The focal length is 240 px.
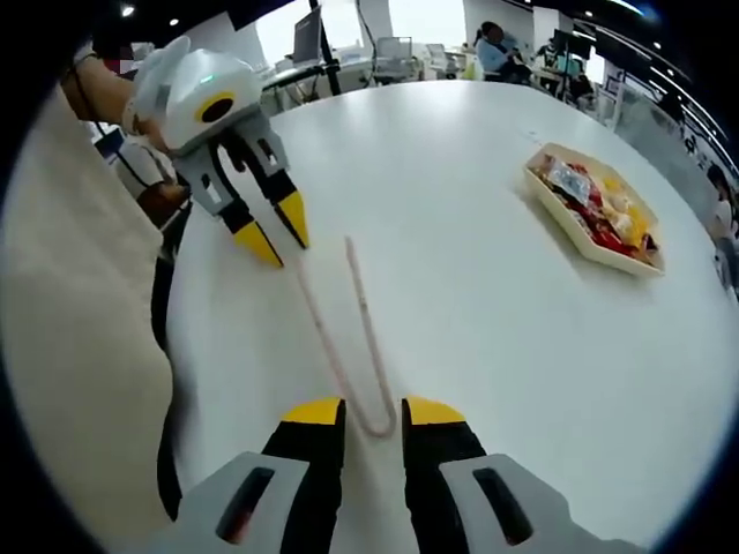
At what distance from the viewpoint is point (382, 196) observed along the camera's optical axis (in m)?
0.23

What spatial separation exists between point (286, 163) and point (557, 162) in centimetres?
29.8

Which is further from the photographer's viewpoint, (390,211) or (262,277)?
(390,211)

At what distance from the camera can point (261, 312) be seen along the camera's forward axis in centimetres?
17.8

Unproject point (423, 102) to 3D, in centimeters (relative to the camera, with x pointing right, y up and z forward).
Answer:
(10.7, 40.4, 41.9)

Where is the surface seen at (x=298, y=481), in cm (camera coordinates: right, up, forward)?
(-2.0, -5.1, 4.6)

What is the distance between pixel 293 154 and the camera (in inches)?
12.93

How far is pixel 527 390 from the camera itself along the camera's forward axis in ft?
0.40

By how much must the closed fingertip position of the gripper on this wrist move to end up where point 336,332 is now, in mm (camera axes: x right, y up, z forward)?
(-37, 23, 34)

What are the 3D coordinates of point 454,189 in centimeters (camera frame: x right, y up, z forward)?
(8.2, 9.8, 22.8)

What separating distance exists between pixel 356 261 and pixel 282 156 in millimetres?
108

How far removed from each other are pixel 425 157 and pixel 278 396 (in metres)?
0.29

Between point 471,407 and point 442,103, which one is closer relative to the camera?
point 471,407

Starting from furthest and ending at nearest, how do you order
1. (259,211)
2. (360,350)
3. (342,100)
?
(342,100)
(259,211)
(360,350)

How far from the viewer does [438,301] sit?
0.16 metres

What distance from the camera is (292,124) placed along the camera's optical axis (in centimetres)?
43.6

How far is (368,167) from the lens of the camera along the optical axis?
269 millimetres

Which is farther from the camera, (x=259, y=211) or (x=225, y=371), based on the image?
(x=259, y=211)

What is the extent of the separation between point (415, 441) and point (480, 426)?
0.227 feet

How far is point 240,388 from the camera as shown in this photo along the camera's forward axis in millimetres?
146

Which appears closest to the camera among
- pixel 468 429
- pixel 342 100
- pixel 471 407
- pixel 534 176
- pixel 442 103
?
pixel 468 429

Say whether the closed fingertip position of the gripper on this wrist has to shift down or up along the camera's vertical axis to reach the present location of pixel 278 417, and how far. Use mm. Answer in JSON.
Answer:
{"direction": "down", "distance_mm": 30}

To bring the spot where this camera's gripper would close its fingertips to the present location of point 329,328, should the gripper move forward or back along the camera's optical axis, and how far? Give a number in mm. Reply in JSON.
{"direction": "forward", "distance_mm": 36}

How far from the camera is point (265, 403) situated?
5.46 inches

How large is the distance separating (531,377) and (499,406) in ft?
0.10

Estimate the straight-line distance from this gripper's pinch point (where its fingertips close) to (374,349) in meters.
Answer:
0.03

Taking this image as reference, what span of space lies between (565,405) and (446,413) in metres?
0.10
